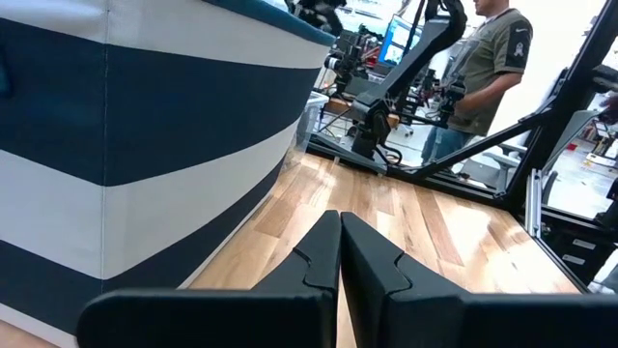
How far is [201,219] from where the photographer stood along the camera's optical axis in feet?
0.851

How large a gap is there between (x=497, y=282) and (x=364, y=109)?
0.425m

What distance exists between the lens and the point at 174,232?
0.226 metres

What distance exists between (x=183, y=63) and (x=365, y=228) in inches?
4.90

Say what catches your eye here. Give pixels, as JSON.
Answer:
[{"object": "person", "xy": [488, 58]}]

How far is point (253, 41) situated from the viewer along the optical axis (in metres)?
0.194

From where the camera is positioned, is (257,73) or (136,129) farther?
(257,73)

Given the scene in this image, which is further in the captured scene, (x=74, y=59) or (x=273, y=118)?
(x=273, y=118)

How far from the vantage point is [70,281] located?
0.189 metres

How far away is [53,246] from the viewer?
180mm

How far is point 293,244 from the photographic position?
413mm

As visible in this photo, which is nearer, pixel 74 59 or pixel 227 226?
pixel 74 59

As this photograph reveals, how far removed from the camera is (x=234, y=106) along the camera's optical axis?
21.7 cm

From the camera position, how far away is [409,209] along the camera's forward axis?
0.636m

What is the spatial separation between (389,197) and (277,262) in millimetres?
364

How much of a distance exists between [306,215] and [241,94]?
30.6cm

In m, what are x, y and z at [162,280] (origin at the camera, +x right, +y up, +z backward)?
(-0.115, -0.080, -0.240)

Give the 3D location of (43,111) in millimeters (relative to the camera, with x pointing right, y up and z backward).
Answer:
(-124, 30, -144)
